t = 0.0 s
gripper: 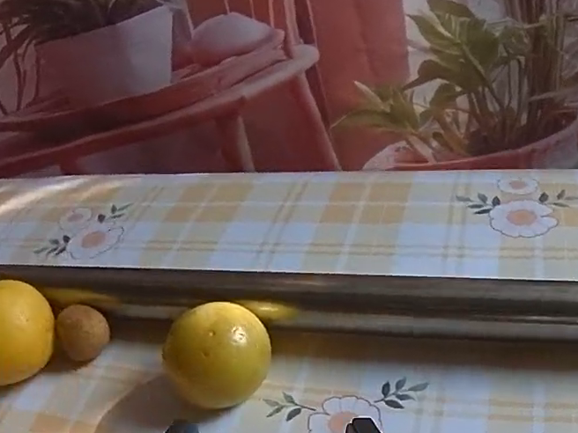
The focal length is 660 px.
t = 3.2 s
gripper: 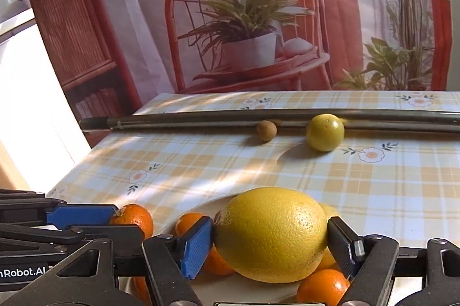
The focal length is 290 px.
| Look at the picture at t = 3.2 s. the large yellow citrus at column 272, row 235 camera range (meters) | 0.123 |
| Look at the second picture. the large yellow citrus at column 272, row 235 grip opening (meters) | 0.052 |
